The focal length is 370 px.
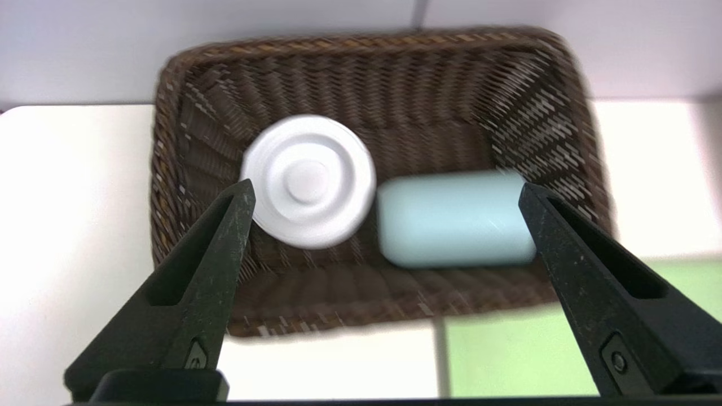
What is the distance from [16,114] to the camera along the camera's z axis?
0.357 m

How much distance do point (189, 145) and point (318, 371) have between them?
0.685 feet

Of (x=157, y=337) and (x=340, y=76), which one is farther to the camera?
(x=340, y=76)

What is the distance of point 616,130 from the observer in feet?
1.219

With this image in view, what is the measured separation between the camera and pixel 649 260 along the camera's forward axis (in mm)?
334

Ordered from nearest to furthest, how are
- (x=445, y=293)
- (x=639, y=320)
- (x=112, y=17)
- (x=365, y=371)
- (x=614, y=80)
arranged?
(x=639, y=320)
(x=445, y=293)
(x=112, y=17)
(x=365, y=371)
(x=614, y=80)

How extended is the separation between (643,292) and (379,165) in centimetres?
27.4

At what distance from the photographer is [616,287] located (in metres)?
0.074

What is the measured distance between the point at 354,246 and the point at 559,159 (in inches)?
7.04

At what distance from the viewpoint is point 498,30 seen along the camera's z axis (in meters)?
0.269

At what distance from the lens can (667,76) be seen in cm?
34.2

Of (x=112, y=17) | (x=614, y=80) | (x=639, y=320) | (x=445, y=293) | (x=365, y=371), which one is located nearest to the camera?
(x=639, y=320)

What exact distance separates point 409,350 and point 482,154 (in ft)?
0.630

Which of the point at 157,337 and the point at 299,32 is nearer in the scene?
the point at 157,337

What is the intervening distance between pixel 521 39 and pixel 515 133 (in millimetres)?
79

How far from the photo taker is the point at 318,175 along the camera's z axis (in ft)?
1.019

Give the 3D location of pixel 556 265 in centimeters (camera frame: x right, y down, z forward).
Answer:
(5.3, 1.6, 9.8)

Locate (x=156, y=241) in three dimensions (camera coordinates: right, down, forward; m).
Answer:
(-0.128, 0.023, 0.226)

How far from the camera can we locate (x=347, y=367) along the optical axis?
0.309 meters

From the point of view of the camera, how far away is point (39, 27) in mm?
259

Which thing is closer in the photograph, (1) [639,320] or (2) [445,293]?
(1) [639,320]

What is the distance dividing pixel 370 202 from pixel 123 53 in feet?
0.762

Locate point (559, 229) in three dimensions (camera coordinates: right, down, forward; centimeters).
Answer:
(5.2, 0.6, 9.5)
